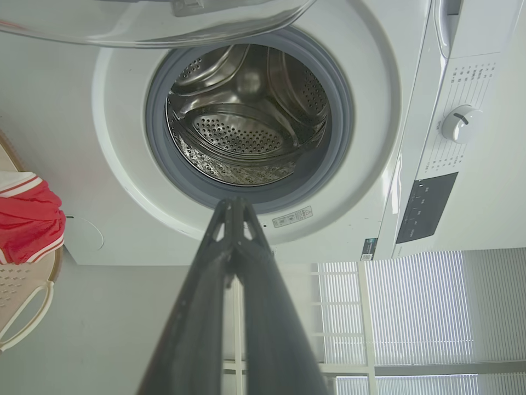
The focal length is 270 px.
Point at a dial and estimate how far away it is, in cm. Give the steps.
Pixel: (461, 125)
Opposite edges: (454, 141), (469, 106)
Span in pixels = √((469 − 454)² + (141 − 106)²) = 38 px
True span ≈ 5.6 cm
Depth = focal length × true span ÷ span in pixels = 270 × 5.6 ÷ 38 = 39.8 cm
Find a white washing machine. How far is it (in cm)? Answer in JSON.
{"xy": [120, 118], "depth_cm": 45.8}
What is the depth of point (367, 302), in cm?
215.2
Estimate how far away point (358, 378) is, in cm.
203.6
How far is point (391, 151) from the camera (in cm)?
43.7
